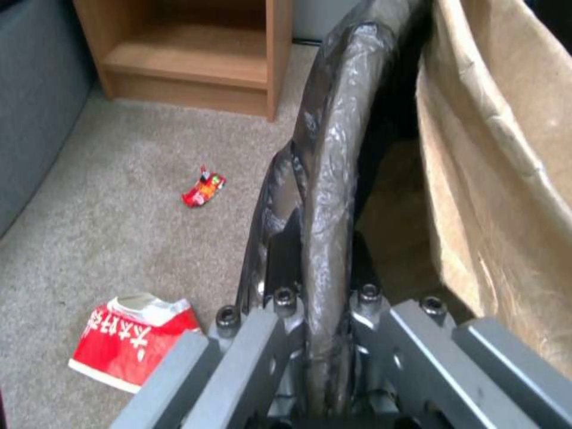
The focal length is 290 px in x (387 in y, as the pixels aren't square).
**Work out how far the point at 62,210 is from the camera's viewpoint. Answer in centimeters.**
approx. 49.2 cm

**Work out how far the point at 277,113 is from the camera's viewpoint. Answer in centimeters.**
approx. 67.8 cm

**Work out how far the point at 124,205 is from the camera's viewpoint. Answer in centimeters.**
approx. 50.4 cm

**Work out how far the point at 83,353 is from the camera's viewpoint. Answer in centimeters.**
approx. 36.6 cm

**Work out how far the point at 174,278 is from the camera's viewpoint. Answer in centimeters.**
approx. 43.5 cm

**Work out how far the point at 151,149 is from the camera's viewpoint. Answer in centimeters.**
approx. 58.4 cm

